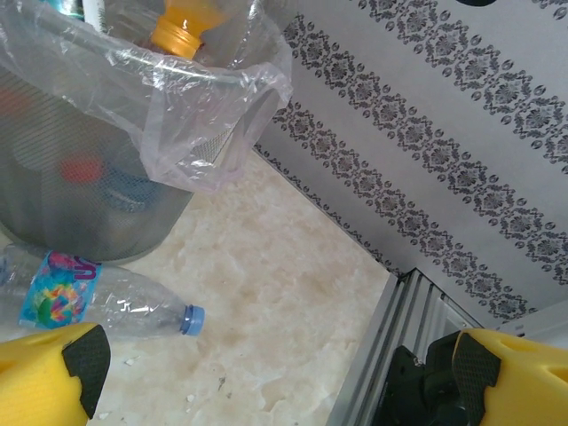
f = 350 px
Q1. Camera distance of the surface at (x=135, y=374)?
[A] 16.2 cm
[B] 35.0 cm
A1. [B]

Q2. Between the bin at (x=81, y=190) and the bag at (x=209, y=116), which is further from where the shot was taken?
[A] the bin
[B] the bag
A2. [A]

Q3. Which sits further from the lens, the blue cap at (x=193, y=320) or the surface at (x=384, y=190)?
[A] the blue cap at (x=193, y=320)
[B] the surface at (x=384, y=190)
A3. [B]

